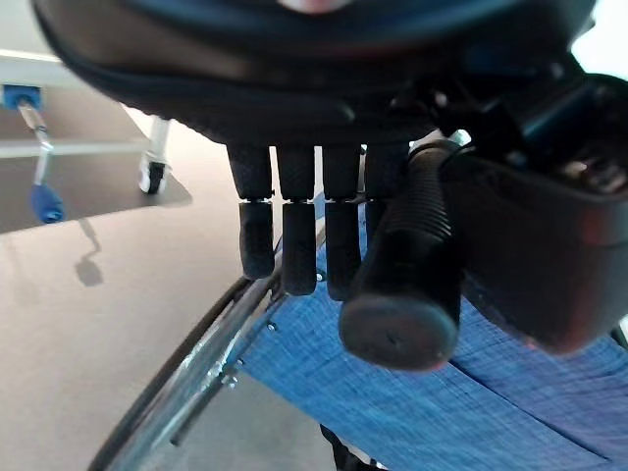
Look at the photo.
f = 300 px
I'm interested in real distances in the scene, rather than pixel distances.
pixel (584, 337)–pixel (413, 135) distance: 6.3cm
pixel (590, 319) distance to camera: 5.8cm
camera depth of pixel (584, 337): 6.1cm
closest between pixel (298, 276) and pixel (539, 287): pixel (539, 287)
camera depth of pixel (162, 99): 6.1cm
